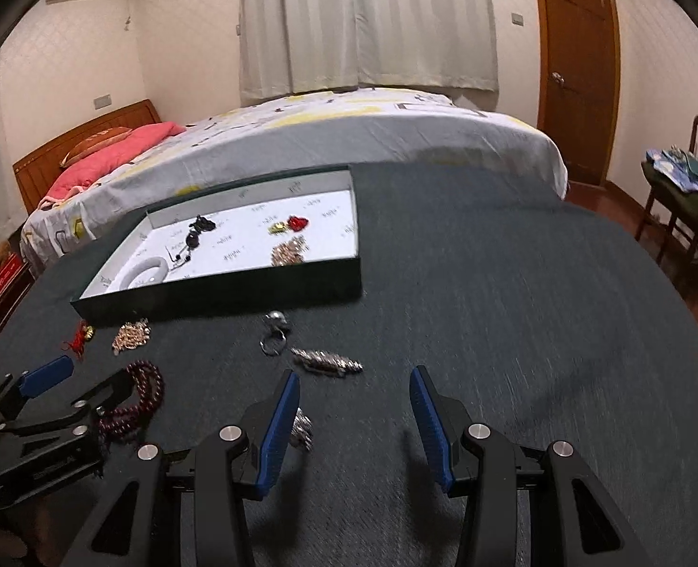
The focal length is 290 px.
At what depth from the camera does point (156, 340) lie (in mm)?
206

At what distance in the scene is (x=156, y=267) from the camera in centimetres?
29.5

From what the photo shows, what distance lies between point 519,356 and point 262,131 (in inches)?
23.42

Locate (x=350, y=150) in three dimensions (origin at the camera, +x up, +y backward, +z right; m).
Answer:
(0.258, -0.526, 0.001)

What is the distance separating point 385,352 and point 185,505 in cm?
15.6

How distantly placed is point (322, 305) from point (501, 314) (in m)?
0.132

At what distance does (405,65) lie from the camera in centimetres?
138.9

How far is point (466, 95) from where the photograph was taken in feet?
4.967

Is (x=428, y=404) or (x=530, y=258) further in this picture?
(x=530, y=258)

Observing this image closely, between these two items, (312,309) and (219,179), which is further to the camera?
(219,179)

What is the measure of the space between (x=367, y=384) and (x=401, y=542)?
0.303 ft

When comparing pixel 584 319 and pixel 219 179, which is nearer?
pixel 584 319

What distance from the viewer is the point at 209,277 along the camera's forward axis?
20.1 centimetres

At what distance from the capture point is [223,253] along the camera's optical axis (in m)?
0.290

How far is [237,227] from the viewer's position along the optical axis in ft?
1.091

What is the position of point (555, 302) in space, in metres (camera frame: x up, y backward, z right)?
(-0.012, -0.191, 0.164)

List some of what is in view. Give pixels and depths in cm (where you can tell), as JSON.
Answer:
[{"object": "ring", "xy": [274, 334]}, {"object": "table", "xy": [542, 318], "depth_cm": 18.1}]

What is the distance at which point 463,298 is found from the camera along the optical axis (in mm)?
207
